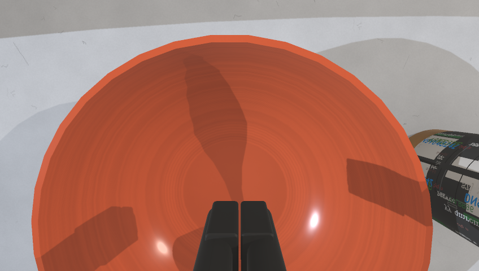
Projected onto the approach axis, the distance from the fingertips to the spot at pixel (x=215, y=16) comes to 8.6 centimeters.
To be in line with the bowl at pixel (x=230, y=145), the fingertips should slide 0.6 centimeters to the left.
To bring the tool in line with the spot at pixel (x=215, y=16), nudge it left.
I can touch the spot at pixel (x=290, y=267) with my fingertips by moving 3.4 centimeters to the right, 6.1 centimeters down and 6.1 centimeters forward.
Measured along the approach axis, the fingertips are short of the bowl by 7.8 centimeters.
With respect to the fingers, the spot at pixel (x=74, y=79) is located on the left.
The forward offset of the spot at pixel (x=74, y=79) from the gripper's fingertips along the gripper's pointing direction is 8.7 centimeters.
